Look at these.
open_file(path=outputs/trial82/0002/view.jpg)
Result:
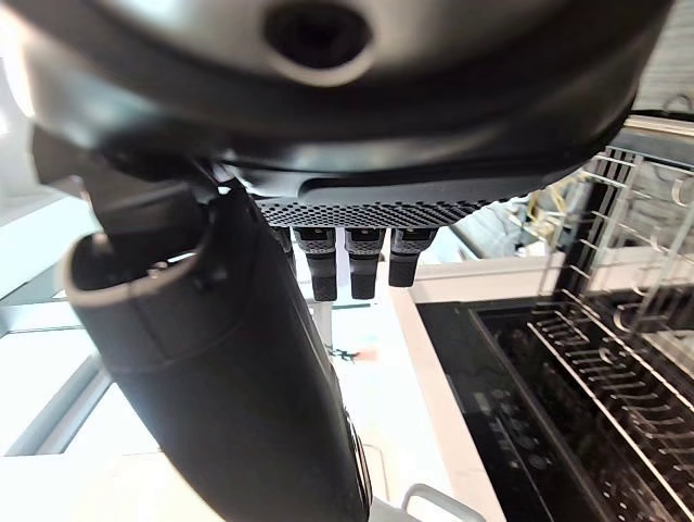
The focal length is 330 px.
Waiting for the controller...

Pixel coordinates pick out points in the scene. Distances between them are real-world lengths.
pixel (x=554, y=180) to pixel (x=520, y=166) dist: 1 centimetre
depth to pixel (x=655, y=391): 40 centimetres
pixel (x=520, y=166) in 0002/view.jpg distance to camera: 6 centimetres
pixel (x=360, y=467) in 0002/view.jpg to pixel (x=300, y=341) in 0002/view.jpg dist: 5 centimetres
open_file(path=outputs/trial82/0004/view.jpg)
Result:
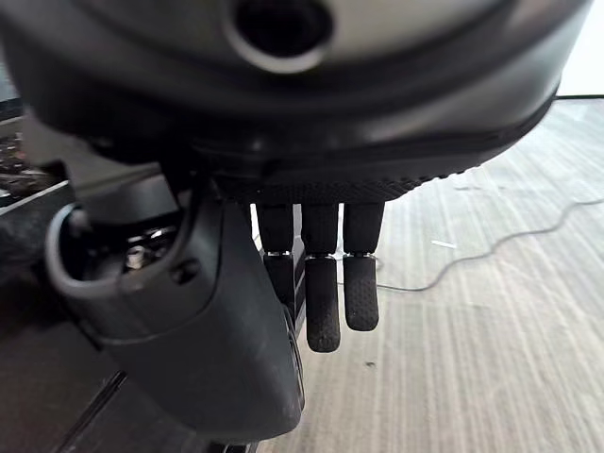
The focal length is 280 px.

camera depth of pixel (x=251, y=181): 7 centimetres
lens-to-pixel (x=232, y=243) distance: 7 centimetres
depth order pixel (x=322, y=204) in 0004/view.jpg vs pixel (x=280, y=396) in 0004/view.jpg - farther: pixel (x=322, y=204) in 0004/view.jpg
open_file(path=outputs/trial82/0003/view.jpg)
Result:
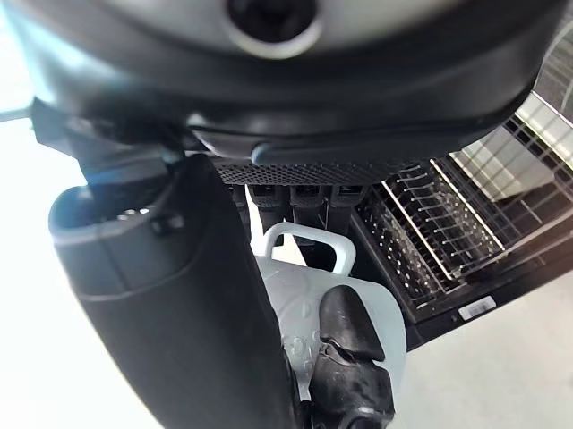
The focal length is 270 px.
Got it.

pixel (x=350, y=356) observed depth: 9 centimetres
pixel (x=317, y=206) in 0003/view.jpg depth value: 14 centimetres
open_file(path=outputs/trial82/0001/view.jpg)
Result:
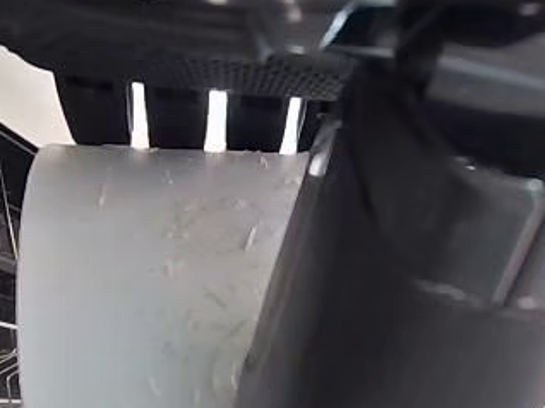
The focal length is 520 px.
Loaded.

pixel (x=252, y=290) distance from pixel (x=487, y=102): 6 centimetres
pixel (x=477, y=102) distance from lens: 6 centimetres
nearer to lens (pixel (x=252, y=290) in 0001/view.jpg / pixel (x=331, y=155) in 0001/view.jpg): pixel (x=331, y=155) in 0001/view.jpg
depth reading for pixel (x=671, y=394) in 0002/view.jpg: 39 centimetres
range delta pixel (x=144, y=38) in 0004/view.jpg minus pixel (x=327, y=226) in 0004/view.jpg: -9 centimetres
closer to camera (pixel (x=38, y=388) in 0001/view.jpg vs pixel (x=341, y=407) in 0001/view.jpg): pixel (x=341, y=407) in 0001/view.jpg
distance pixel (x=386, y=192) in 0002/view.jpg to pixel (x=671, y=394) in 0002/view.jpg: 54 centimetres
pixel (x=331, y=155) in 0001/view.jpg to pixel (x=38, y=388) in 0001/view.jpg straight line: 7 centimetres
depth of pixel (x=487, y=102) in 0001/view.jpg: 6 centimetres
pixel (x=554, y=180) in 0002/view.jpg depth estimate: 6 centimetres
